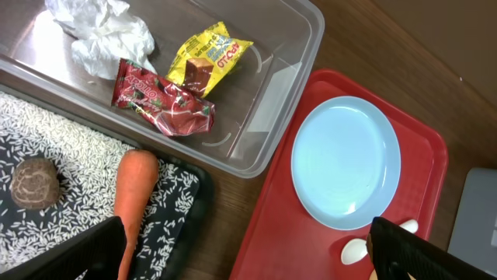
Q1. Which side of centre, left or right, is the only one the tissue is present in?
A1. left

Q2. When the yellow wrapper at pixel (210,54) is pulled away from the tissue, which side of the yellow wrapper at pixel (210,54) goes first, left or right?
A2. right

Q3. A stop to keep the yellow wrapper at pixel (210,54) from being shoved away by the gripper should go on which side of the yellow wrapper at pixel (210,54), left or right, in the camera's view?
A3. left

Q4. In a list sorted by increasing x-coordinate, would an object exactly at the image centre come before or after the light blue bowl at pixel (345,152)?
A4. before

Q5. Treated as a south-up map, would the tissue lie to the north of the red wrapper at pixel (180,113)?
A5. no

